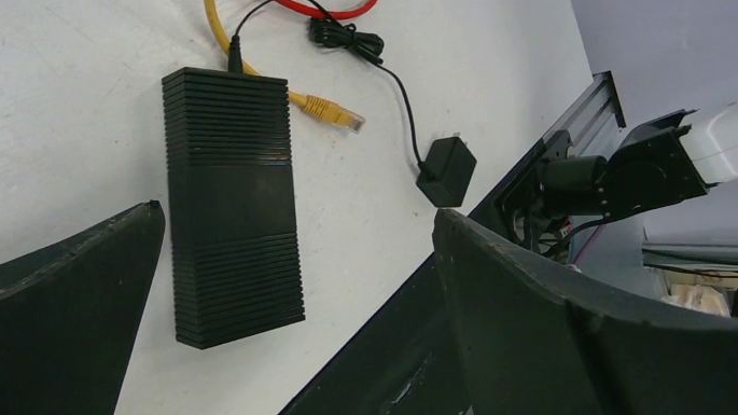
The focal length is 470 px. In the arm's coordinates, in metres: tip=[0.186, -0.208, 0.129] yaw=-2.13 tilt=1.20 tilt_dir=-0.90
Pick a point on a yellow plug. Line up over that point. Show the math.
Yellow plug: pixel (319, 108)
Where the gripper would land: (150, 225)
Gap right in the picture ~ 0.103 m
Gap up in the picture ~ 0.081 m
Picture right, in the arm's axes = (cos(yaw), sin(yaw)) = (cos(-2.13), sin(-2.13)) = (-0.531, -0.848)
Picture up, in the arm's axes = (-sin(yaw), cos(yaw)) = (0.848, -0.531)
Move = gap right * picture right + gap up * picture up = 0.103 * (-0.531, -0.848) + 0.081 * (0.848, -0.531) = (0.014, -0.130) m
New position = tip + move = (0.186, -0.208) + (0.014, -0.130) = (0.200, -0.338) m
Length of the move = sqrt(0.014**2 + (-0.130)**2) = 0.131 m
Lined up before the move (within 0.02 m)? 0.131 >= 0.02, so no
